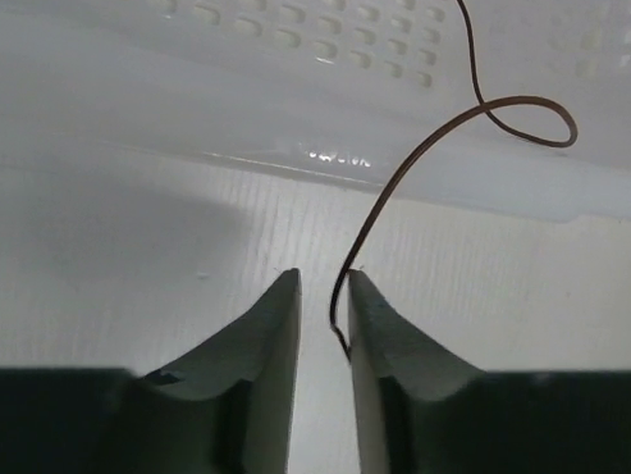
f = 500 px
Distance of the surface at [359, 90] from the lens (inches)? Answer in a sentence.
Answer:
The camera is separated from the surface at [359, 90] by 8.3 inches.
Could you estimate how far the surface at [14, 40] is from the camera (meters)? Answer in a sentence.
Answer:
The surface at [14, 40] appears at a camera distance of 0.083 meters.
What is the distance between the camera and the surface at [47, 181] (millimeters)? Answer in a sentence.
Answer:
The z-distance from the camera to the surface at [47, 181] is 178 millimeters.
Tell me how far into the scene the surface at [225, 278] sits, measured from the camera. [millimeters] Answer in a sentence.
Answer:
The surface at [225, 278] is at a depth of 205 millimeters.
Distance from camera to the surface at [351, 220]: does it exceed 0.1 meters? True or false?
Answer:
True
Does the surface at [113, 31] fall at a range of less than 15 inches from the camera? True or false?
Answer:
True
